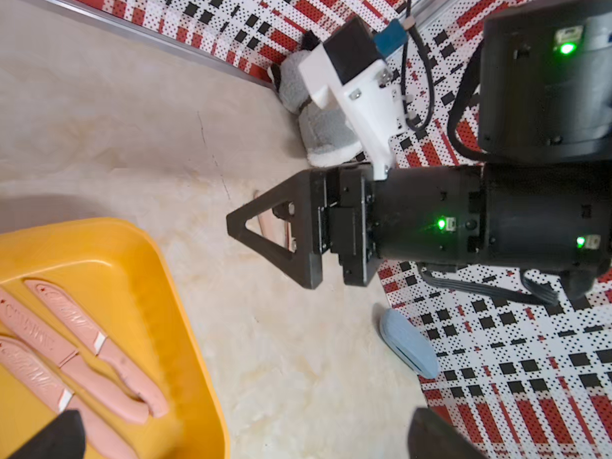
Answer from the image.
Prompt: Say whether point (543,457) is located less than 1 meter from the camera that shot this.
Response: yes

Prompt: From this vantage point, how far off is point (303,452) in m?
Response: 0.421 meters

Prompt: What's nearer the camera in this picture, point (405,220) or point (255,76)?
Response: point (405,220)

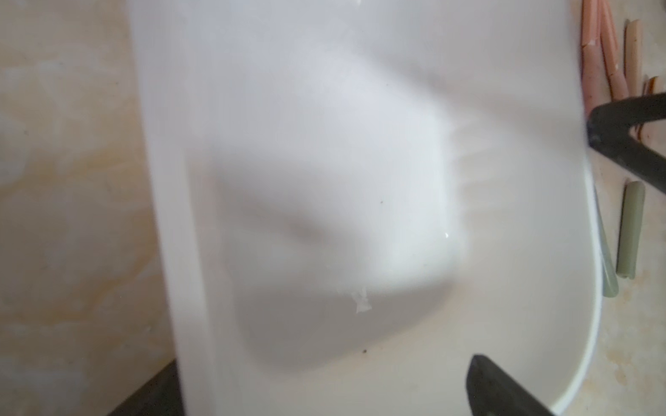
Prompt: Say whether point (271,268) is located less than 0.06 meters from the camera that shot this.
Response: no

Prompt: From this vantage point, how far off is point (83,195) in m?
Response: 0.095 meters

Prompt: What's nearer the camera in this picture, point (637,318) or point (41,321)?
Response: point (41,321)

